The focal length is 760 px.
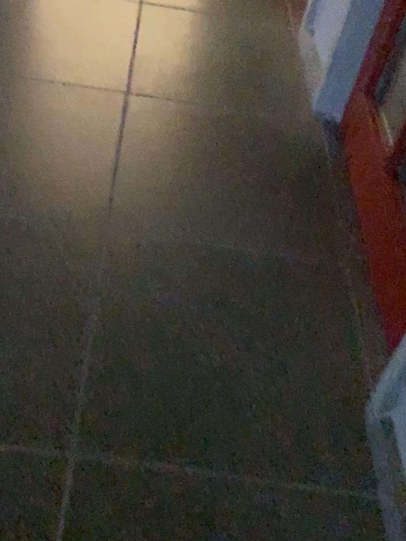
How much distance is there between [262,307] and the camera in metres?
1.89

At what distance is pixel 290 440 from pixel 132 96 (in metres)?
1.35

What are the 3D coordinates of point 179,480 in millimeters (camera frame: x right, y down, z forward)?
(-46, 407, 1485)

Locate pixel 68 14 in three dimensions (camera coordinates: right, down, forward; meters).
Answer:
(-0.51, -0.98, 2.85)

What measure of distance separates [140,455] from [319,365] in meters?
0.50

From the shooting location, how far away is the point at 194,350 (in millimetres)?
1740

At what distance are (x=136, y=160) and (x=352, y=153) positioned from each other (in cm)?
63

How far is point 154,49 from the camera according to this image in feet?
9.05

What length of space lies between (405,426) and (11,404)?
2.58 ft

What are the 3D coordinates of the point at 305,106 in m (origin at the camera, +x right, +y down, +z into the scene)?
(0.35, -0.56, 2.64)

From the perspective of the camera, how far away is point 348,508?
1517 mm

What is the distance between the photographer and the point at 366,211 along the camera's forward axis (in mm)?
2106

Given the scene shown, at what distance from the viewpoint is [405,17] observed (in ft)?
7.14

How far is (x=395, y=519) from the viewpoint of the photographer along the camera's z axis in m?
1.50

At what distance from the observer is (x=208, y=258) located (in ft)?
6.50

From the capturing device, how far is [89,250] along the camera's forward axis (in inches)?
75.4

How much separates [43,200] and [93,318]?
1.46 ft
